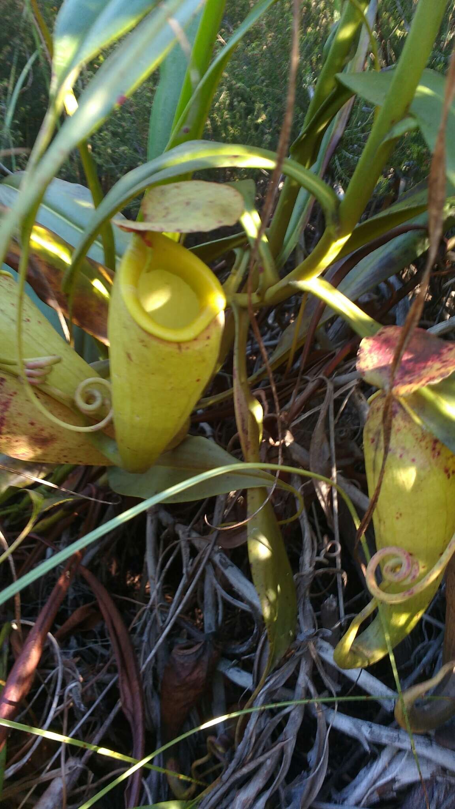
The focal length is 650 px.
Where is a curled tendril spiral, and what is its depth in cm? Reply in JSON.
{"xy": [94, 399], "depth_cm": 35.6}
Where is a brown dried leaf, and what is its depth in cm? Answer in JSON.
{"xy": [185, 683], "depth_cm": 39.9}
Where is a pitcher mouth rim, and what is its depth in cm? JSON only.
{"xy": [178, 268], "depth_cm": 31.4}
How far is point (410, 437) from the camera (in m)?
0.300
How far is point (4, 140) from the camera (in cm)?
53.0
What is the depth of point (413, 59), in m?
0.296
